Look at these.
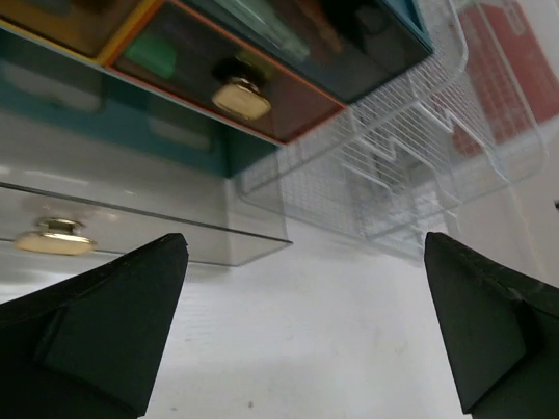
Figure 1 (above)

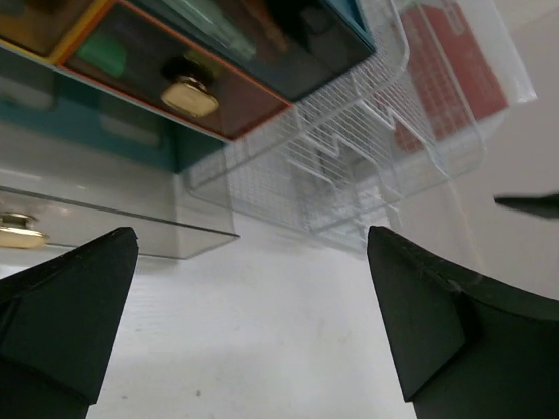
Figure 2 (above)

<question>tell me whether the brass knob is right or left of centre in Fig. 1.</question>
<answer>left</answer>
